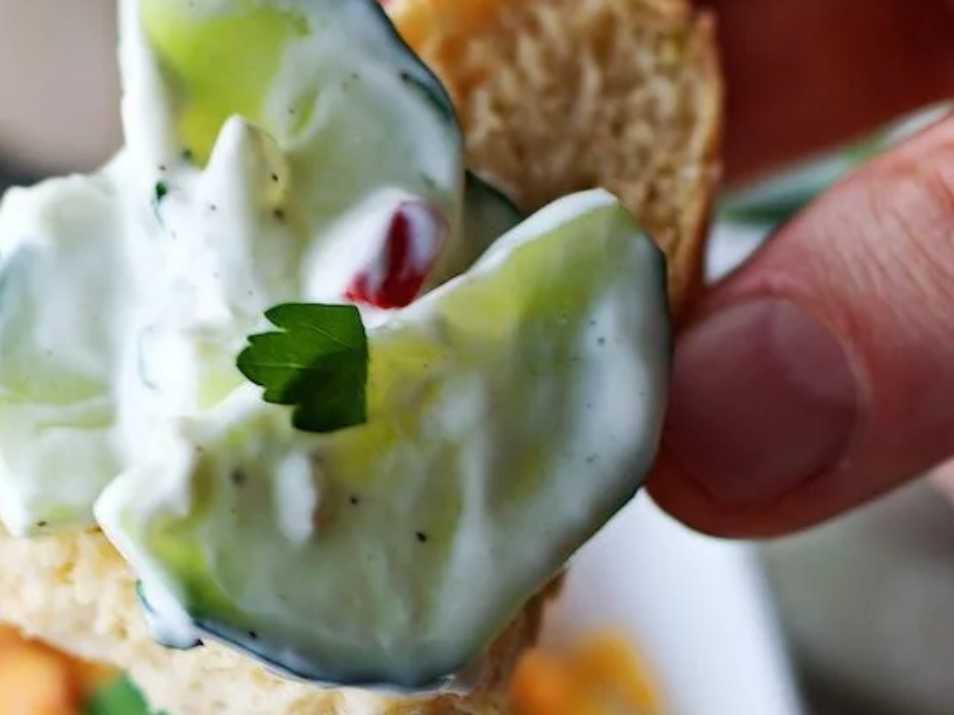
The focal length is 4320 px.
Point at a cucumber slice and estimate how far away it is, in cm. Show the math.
Pixel: (421, 464)
Opposite edges: (196, 626), (661, 292)
Span in the image = sqrt((661 - 196)**2 + (626 - 292)**2) = 573 px
Real span ~ 3.7 cm
Depth = focal length * real span / span in the image = 4320 * 3.7 / 573 = 27.9 cm
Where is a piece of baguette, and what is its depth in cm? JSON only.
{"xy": [522, 138], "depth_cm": 31.5}
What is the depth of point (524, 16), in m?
0.316
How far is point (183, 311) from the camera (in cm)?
28.3
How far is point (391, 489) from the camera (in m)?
0.275
